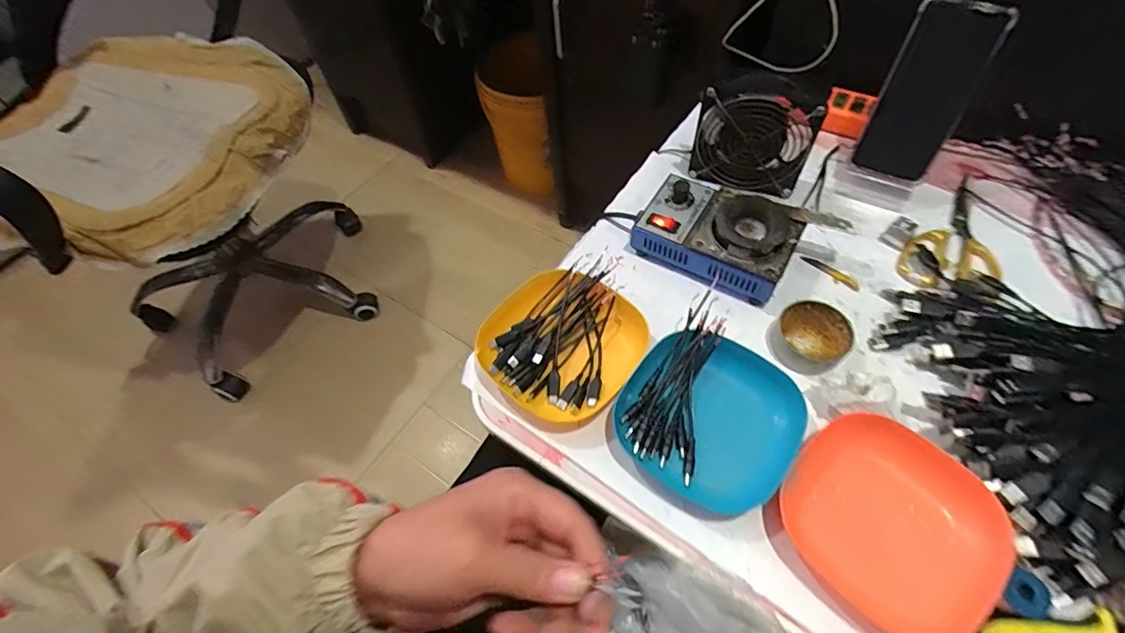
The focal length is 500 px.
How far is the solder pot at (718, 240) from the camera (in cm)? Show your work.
Edges: (648, 203), (788, 263)
True size parallel to the image plane ≈ 15.4 cm
Apparent size = √((788 - 648)² + (263 - 203)²) = 152 px
Depth = focal length · true size / apparent size = 500 · 15.4 / 152 = 50.7 cm
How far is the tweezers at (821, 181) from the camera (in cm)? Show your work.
Edges: (836, 144), (814, 210)
True size parallel to the image plane ≈ 8.0 cm
Apparent size = √((836 - 814)² + (210 - 144)²) = 70 px
Depth = focal length · true size / apparent size = 500 · 8.0 / 70 = 57.1 cm
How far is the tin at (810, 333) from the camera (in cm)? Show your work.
Edges: (767, 337), (854, 337)
True size parallel to the image plane ≈ 8.1 cm
Apparent size = 854 - 767 = 87 px
Depth = focal length · true size / apparent size = 500 · 8.1 / 87 = 46.6 cm
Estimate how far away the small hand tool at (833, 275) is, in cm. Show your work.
Edges: (799, 257), (859, 287)
True size parallel to the image plane ≈ 6.8 cm
Apparent size = √((859 - 799)² + (287 - 257)²) = 67 px
Depth = focal length · true size / apparent size = 500 · 6.8 / 67 = 50.7 cm
